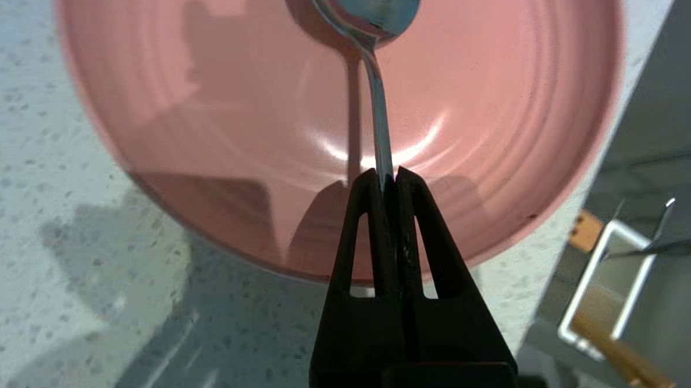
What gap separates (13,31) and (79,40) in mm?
34

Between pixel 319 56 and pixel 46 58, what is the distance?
99mm

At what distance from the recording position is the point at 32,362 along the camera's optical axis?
129 millimetres

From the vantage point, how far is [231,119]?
5.65 inches

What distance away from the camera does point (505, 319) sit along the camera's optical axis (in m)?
0.15

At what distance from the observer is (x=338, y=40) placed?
0.15m

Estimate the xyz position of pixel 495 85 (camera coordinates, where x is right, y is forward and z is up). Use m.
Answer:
(0.063, 0.157, 0.046)

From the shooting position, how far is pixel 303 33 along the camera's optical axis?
0.15m

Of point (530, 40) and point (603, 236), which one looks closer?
point (530, 40)

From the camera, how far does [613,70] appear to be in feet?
0.47

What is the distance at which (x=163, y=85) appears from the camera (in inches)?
5.40

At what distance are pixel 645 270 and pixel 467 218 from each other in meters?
0.51

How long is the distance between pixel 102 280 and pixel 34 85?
0.244 feet

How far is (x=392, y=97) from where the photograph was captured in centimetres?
15.3

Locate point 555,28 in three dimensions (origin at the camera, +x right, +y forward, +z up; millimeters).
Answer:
(86, 153, 68)

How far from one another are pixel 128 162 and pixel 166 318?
5.7cm

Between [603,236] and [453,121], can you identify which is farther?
[603,236]

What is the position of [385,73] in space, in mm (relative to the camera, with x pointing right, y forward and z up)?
(16, 153, 49)

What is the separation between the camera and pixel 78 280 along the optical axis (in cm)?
13.4
